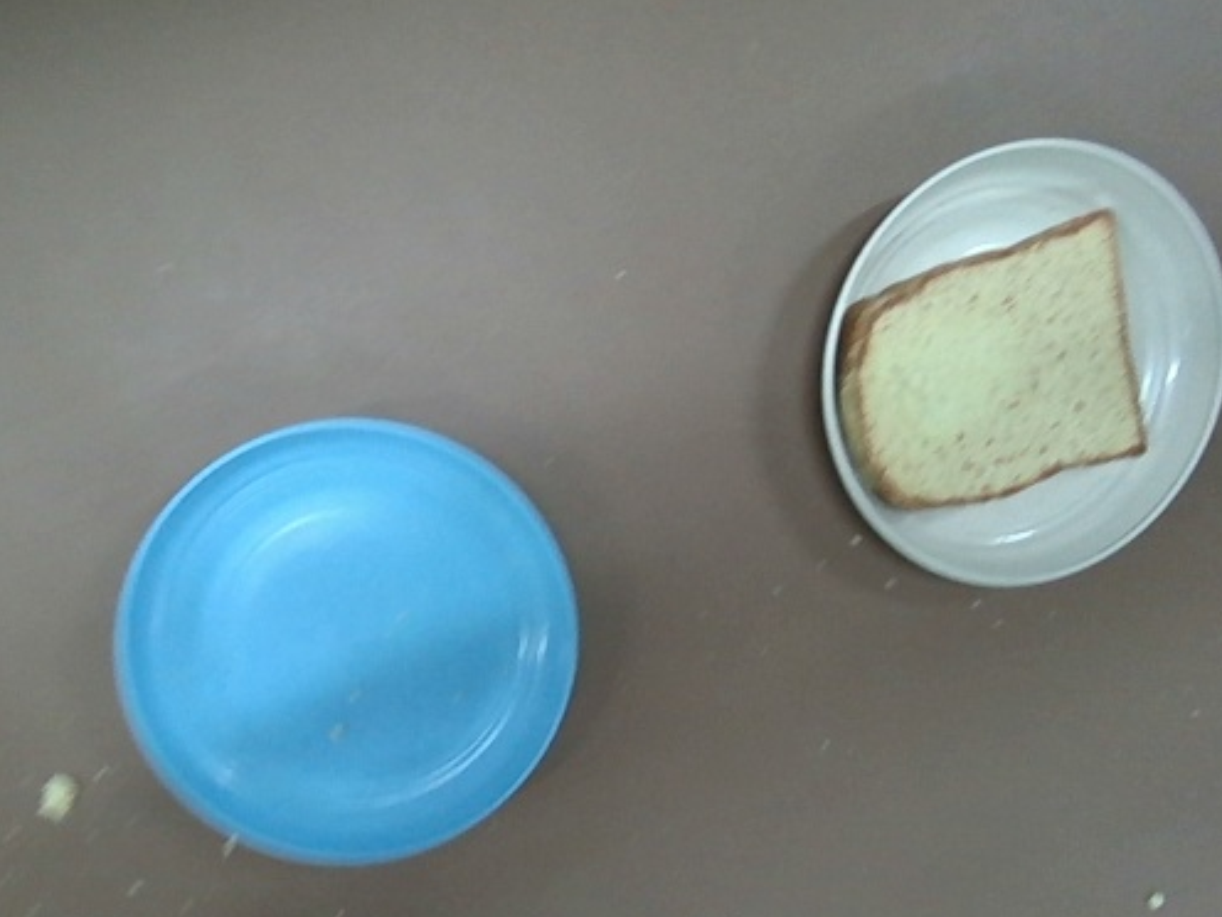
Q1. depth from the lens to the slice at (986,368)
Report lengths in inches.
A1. Maybe 17.0 in.

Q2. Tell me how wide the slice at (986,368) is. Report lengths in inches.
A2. 5.6 in, roughly.

